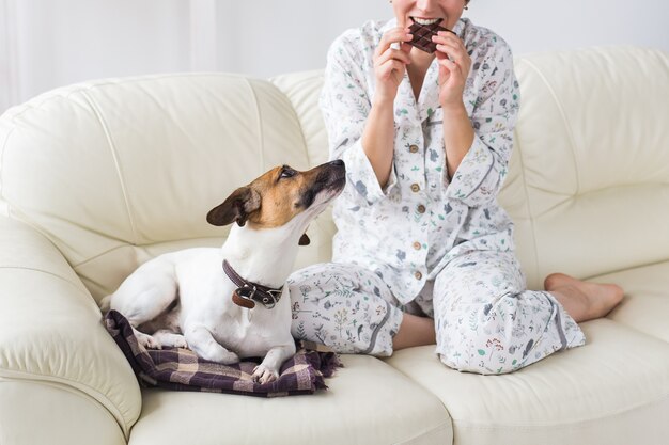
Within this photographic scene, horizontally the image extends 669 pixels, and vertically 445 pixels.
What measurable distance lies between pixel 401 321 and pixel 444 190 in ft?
1.10

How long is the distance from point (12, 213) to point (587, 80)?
169cm

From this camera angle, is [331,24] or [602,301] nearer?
[602,301]

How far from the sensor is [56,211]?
2.18m

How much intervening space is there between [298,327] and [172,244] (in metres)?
0.48

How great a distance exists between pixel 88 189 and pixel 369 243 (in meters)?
0.70

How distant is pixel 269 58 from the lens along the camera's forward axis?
126 inches

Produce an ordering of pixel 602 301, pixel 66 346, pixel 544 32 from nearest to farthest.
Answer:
pixel 66 346
pixel 602 301
pixel 544 32

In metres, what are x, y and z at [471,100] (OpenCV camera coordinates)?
(0.34, -0.30, 2.24)

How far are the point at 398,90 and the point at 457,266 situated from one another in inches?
17.8

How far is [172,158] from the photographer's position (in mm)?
2328

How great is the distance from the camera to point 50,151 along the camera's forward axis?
2205 millimetres

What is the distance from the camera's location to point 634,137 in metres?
2.75

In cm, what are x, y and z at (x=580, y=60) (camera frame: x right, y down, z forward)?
(76, -50, 280)

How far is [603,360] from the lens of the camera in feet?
6.60

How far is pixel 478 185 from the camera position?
218 cm

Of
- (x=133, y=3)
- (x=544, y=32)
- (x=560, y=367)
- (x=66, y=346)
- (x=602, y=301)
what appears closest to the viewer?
(x=66, y=346)

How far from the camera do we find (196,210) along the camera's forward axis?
2328mm

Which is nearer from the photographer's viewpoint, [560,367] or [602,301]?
[560,367]

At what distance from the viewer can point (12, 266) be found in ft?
6.04

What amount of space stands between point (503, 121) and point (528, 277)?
0.55 metres

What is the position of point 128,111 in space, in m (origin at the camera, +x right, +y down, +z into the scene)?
(-0.52, -0.28, 2.32)
